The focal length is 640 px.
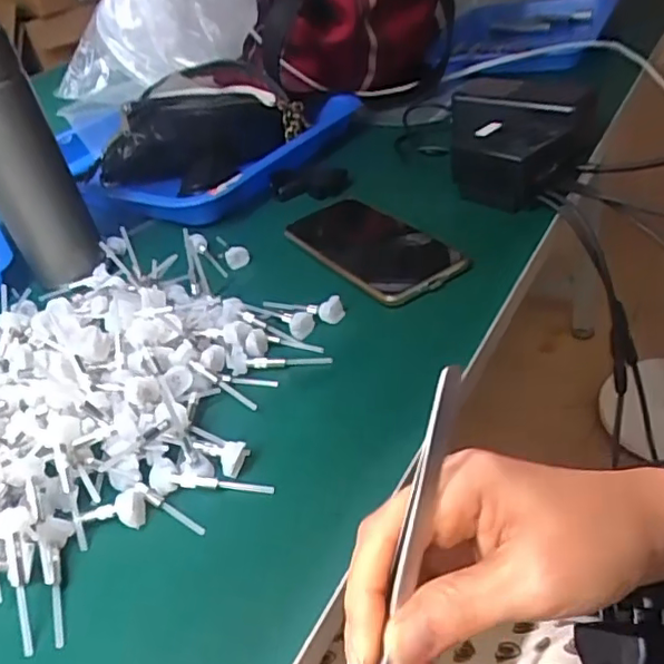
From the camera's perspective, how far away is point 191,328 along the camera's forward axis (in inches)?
17.31

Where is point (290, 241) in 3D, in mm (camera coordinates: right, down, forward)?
(-35, -77, 545)

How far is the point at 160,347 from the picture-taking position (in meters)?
0.409

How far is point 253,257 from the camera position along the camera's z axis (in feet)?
1.798

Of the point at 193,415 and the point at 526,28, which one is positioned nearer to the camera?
the point at 193,415

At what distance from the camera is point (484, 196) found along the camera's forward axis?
1.745 feet

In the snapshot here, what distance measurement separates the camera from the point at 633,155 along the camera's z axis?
82.8cm

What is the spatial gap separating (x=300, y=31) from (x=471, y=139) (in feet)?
0.845

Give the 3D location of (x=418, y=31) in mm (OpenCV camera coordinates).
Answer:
(102, -354, 760)

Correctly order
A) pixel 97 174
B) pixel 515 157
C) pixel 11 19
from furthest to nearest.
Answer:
pixel 11 19, pixel 97 174, pixel 515 157

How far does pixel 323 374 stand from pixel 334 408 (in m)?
0.031

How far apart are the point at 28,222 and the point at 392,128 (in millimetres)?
381

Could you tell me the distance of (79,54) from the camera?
105.8cm

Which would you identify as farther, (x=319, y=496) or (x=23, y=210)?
(x=23, y=210)

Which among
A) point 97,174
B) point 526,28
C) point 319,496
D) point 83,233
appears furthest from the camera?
point 526,28

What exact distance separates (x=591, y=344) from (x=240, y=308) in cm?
122.6

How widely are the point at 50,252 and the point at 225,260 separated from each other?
15.6cm

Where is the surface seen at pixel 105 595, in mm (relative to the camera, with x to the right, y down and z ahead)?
(-110, 127, 311)

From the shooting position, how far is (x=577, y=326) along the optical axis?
147.3cm

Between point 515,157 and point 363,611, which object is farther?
point 515,157

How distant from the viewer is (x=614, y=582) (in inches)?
8.99

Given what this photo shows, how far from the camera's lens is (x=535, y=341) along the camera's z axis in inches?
57.91

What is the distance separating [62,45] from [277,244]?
1.814 meters
